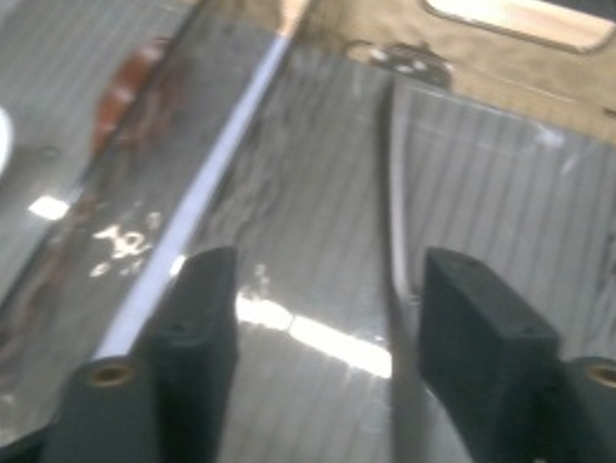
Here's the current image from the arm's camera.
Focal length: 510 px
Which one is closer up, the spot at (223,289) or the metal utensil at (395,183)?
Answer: The spot at (223,289) is closest.
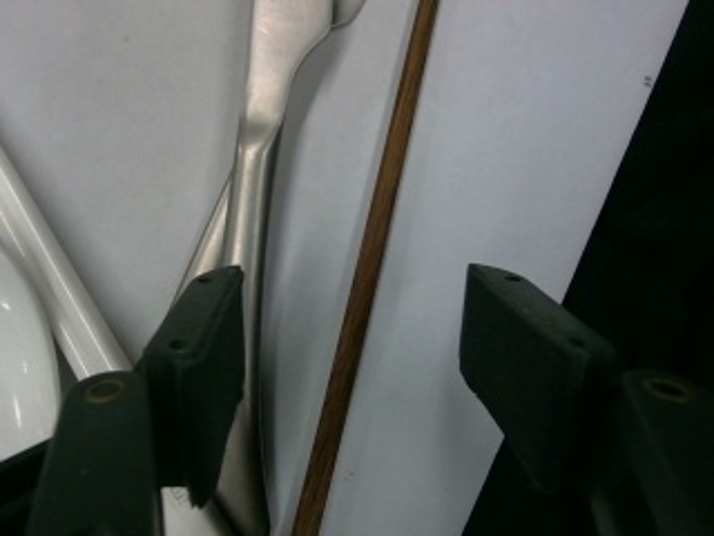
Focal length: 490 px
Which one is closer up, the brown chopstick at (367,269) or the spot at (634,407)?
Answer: The spot at (634,407) is closest.
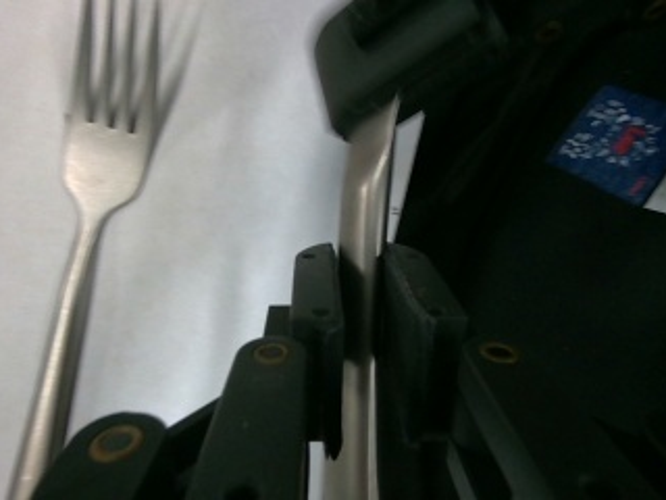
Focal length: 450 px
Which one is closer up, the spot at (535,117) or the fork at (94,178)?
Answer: The fork at (94,178) is closest.
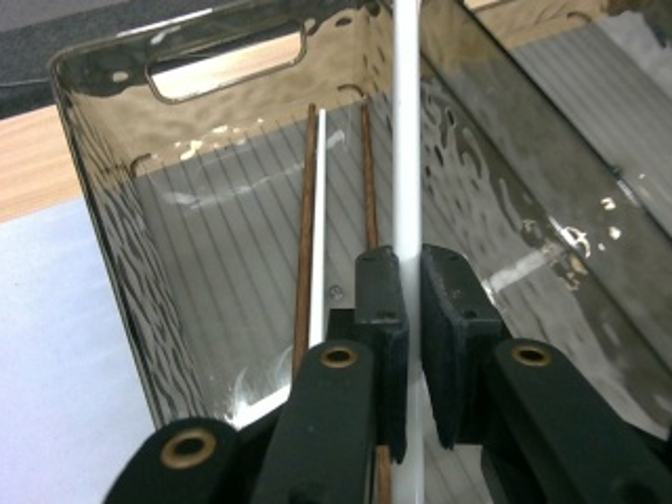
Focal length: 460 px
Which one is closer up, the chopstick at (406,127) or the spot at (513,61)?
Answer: The chopstick at (406,127) is closest.
